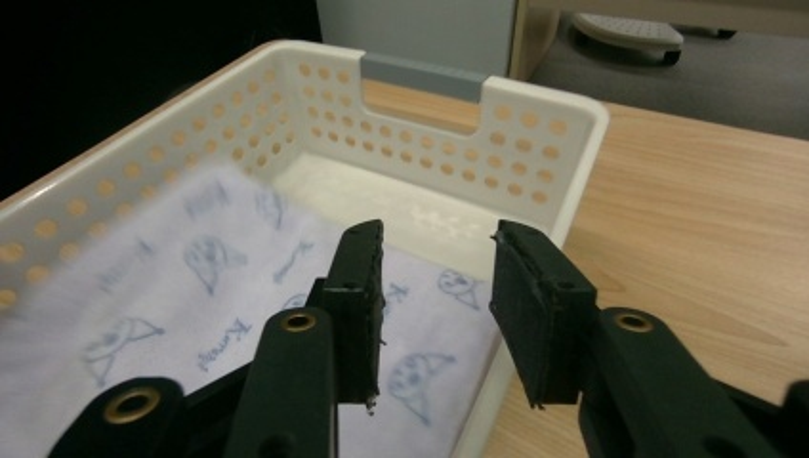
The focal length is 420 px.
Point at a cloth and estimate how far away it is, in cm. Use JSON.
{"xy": [159, 304], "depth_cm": 19.4}
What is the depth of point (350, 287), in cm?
7.8
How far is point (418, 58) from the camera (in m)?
1.400
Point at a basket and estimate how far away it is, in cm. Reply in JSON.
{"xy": [298, 115], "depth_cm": 29.8}
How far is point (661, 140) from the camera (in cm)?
30.8
